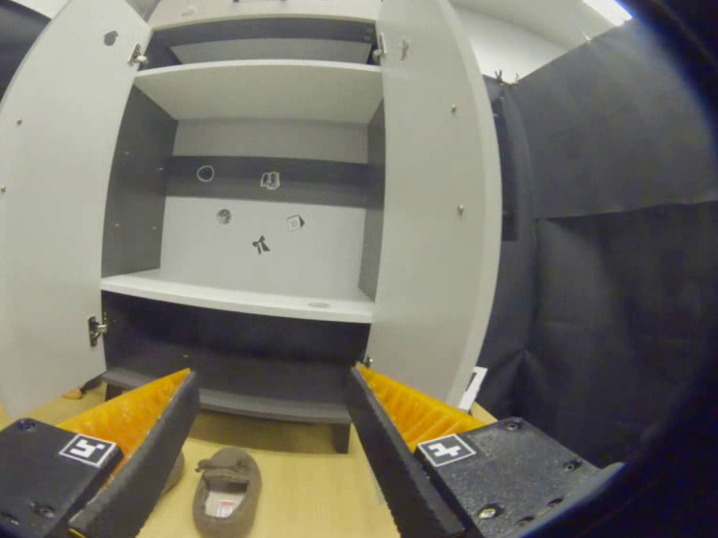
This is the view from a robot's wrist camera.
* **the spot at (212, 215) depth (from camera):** 65.3 cm.
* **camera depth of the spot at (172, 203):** 63.2 cm.
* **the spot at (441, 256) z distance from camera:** 24.7 cm.
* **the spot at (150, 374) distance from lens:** 43.1 cm.
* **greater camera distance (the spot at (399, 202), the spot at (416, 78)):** The spot at (399, 202).
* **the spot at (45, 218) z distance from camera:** 23.3 cm.
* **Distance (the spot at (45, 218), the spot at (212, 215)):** 43.0 cm.
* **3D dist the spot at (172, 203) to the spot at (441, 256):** 66.7 cm.
